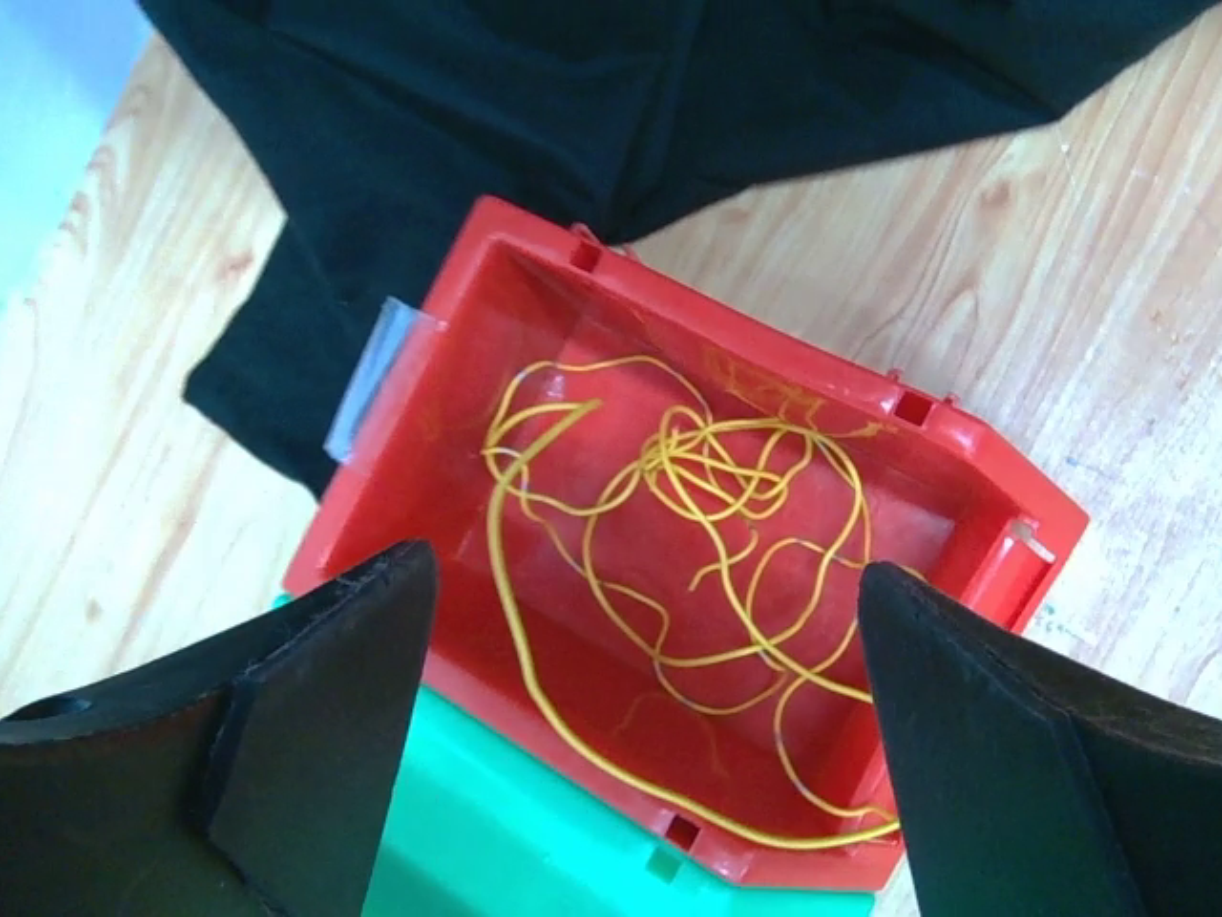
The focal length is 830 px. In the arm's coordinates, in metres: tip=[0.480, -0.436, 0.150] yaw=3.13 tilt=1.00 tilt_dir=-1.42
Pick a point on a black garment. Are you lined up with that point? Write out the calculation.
Black garment: pixel (613, 109)
Going straight down, the gripper lands at: (741, 564)
Error right in the image ≈ -0.031 m
Error up in the image ≈ 0.130 m
Image right, in the arm's axes = (cos(yaw), sin(yaw)) = (cos(3.13), sin(3.13)) = (-1.000, 0.012)
Image up, in the arm's axes = (-sin(yaw), cos(yaw)) = (-0.012, -1.000)
Move = error right × image right + error up × image up = -0.031 × (-1.000, 0.012) + 0.130 × (-0.012, -1.000) = (0.029, -0.130) m
Goal = tip + move = (0.480, -0.436) + (0.029, -0.130) = (0.509, -0.566) m
Length of the move = √(0.029² + (-0.130)²) = 0.133 m
Lined up (within 0.02 m)? 0.133 ≥ 0.02, so no
